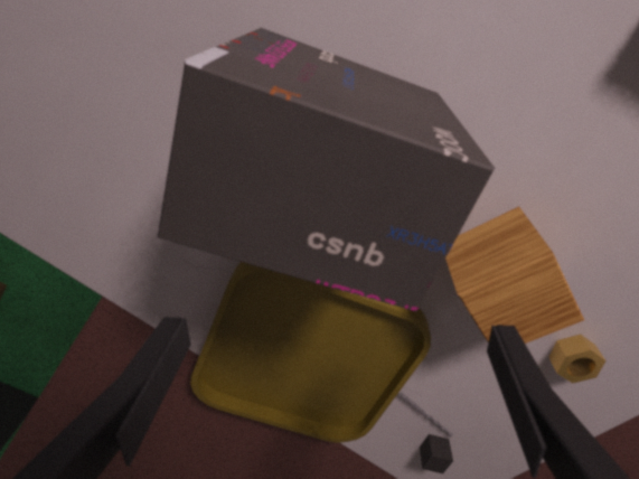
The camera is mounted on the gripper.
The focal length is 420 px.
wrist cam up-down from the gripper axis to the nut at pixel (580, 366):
down by 10.6 cm
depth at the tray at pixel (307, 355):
27.4 cm
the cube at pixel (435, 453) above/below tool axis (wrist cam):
down by 18.6 cm
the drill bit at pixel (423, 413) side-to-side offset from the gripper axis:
right by 5.3 cm
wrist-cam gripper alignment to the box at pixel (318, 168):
left by 0.4 cm, then up by 6.2 cm
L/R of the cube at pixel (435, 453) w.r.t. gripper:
right
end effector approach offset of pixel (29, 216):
9.1 cm
